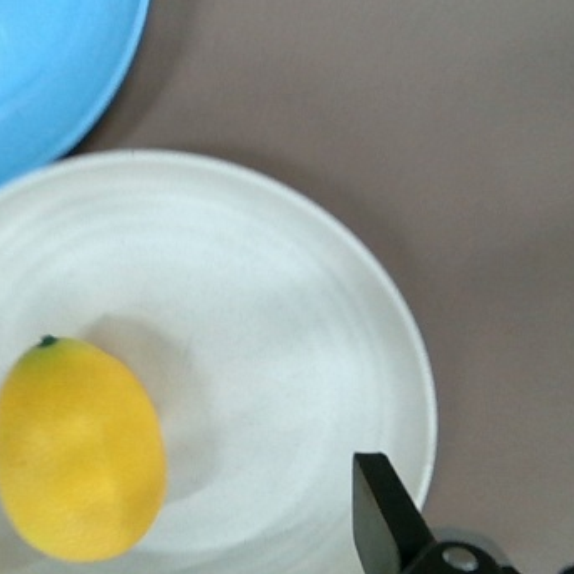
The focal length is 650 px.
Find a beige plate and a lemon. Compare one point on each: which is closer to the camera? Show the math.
Beige plate: at (337, 328), depth ≈ 24.6 cm
Lemon: at (79, 452), depth ≈ 21.8 cm
Depths: 21.8 < 24.6
Closer: lemon
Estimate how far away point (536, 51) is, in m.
0.243
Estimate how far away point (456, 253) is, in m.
0.260
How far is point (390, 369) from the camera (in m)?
0.245
